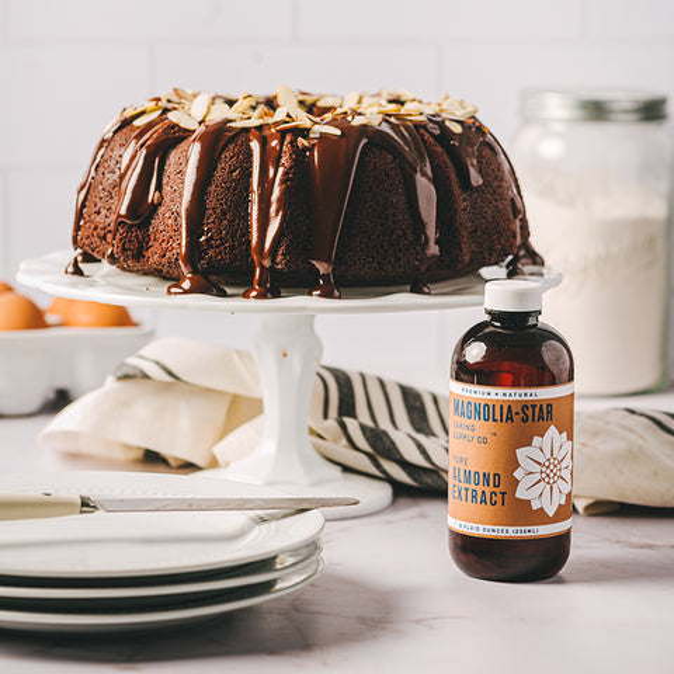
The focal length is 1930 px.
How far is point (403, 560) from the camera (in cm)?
94.1
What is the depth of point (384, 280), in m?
0.976
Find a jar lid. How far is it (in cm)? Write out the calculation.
Location: (593, 104)
Edge pixels: (523, 103), (666, 106)
Apparent span = √((666 − 523)² + (106 − 103)²) = 143 px
True span ≈ 9.9 cm
Depth = focal length × true span / apparent span = 1930 × 9.9 / 143 = 133.6 cm
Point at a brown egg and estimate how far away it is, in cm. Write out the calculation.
Location: (93, 315)
Edge pixels: (49, 309), (132, 319)
Apparent span = √((132 − 49)² + (319 − 309)²) = 84 px
True span ≈ 5.7 cm
Depth = focal length × true span / apparent span = 1930 × 5.7 / 84 = 131.0 cm
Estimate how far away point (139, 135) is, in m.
0.999
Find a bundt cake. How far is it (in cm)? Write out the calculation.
Location: (301, 193)
Edge pixels: (82, 193), (520, 197)
Apparent span = √((520 − 82)² + (197 − 193)²) = 438 px
True span ≈ 22.0 cm
Depth = focal length × true span / apparent span = 1930 × 22.0 / 438 = 96.9 cm
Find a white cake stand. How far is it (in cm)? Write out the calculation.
Location: (274, 361)
Edge pixels: (21, 264), (392, 492)
Apparent span = √((392 − 21)² + (492 − 264)²) = 435 px
True span ≈ 23.2 cm
Depth = focal length × true span / apparent span = 1930 × 23.2 / 435 = 102.9 cm
